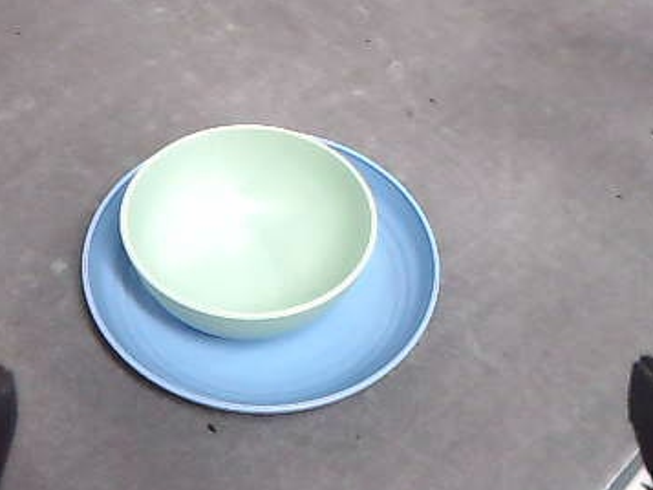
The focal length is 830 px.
Q: How far does the TCP still need to travel forward to reach the level of the bowl at (x=249, y=225)? Answer in millimeters. Digits only.
A: 365
Q: Lateral offset, tool tip to the bowl at (x=249, y=225)? Answer in millimeters. Digits only. Use signs: + is left.
A: 49
